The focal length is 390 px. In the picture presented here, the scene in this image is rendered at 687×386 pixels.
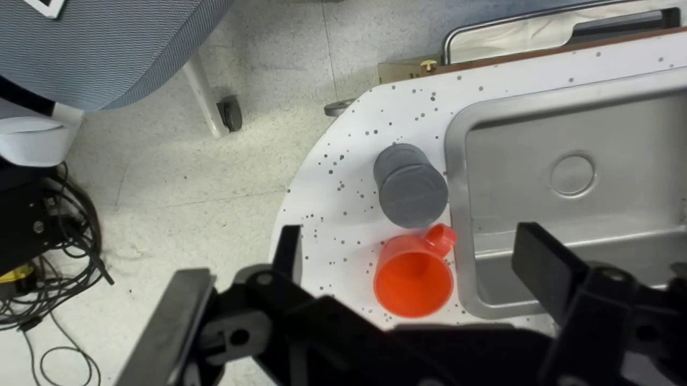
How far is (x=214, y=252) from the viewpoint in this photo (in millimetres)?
950

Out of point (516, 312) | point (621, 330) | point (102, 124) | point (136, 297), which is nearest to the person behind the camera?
point (621, 330)

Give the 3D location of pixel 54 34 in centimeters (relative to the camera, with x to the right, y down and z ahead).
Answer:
(-28.5, -15.7, 38.9)

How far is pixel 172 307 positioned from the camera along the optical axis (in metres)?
0.095

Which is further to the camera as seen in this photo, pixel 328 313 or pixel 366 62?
pixel 366 62

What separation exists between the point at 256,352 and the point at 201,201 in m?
0.860

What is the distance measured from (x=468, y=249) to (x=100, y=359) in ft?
3.795

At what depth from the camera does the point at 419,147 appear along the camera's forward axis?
29.0 centimetres

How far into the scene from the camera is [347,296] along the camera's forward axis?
0.341 meters

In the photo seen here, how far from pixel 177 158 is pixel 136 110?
0.426 ft

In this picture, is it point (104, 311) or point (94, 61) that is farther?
point (104, 311)

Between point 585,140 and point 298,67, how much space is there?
587 millimetres

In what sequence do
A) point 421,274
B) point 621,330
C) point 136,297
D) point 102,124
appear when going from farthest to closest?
point 136,297 → point 102,124 → point 421,274 → point 621,330

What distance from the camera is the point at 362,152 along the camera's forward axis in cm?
29.8

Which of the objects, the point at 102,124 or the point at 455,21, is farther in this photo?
the point at 102,124

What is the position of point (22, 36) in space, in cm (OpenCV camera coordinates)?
(-32.0, -15.8, 39.4)

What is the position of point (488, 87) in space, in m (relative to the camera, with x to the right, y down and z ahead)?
(0.100, -0.073, 0.272)

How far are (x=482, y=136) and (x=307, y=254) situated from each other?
0.180 meters

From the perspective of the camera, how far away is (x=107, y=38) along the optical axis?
1.267 ft

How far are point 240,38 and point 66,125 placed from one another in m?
0.405

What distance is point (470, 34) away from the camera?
37.4cm

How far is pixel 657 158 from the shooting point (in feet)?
1.124

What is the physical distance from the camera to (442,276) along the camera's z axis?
0.893 ft
